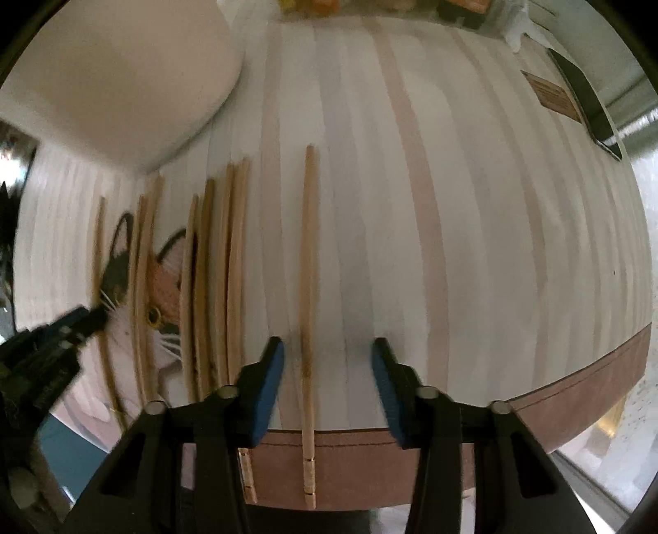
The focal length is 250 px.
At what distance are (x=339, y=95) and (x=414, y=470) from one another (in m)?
0.243

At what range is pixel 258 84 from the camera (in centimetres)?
13.4

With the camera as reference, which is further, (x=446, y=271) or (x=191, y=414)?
(x=446, y=271)

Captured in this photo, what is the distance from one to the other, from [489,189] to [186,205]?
0.183 metres

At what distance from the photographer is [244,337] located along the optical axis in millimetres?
130

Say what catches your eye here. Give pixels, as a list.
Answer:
- small brown card [554,96]

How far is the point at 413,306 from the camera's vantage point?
0.124 meters

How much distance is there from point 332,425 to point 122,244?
0.187 meters

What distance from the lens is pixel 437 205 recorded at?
0.124m

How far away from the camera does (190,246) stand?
5.25 inches

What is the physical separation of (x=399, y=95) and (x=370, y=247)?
0.105 m

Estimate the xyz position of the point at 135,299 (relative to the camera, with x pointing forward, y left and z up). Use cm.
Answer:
(13.7, 13.1, -1.4)

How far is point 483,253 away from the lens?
0.121 metres

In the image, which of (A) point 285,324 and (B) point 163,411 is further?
(A) point 285,324

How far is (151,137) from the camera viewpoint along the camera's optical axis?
0.110m

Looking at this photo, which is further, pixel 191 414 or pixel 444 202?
pixel 444 202

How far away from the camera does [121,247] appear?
14.0 centimetres

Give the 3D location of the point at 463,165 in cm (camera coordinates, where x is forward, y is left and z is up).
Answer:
(12.3, -8.0, 6.7)
